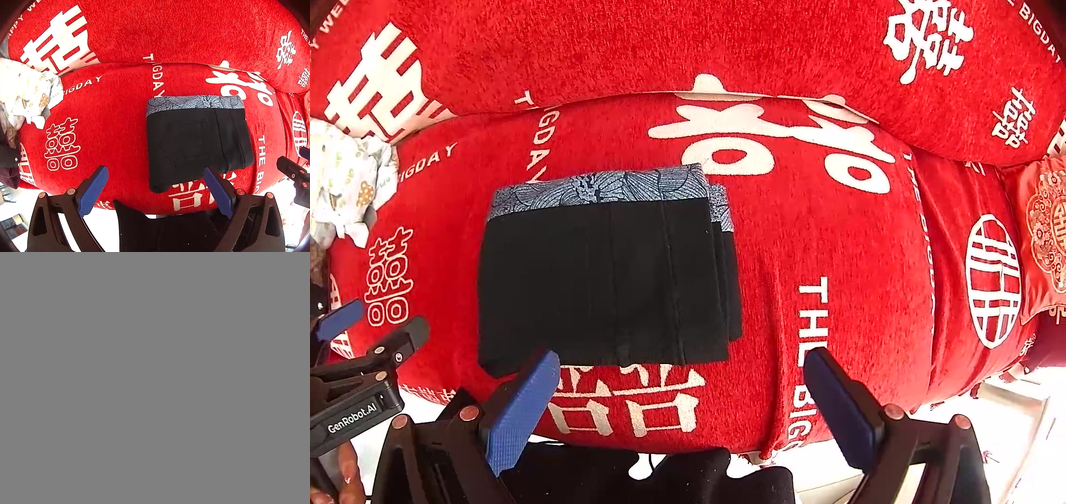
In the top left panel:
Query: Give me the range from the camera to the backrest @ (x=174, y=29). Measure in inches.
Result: about 9.0 in
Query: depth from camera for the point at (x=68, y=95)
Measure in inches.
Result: about 14.0 in
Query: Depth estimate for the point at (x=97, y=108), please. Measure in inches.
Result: about 13.9 in
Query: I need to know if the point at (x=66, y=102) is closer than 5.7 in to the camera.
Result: no
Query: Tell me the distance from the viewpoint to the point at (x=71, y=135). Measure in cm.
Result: about 32.9 cm
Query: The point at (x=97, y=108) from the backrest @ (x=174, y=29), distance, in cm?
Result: about 33.2 cm
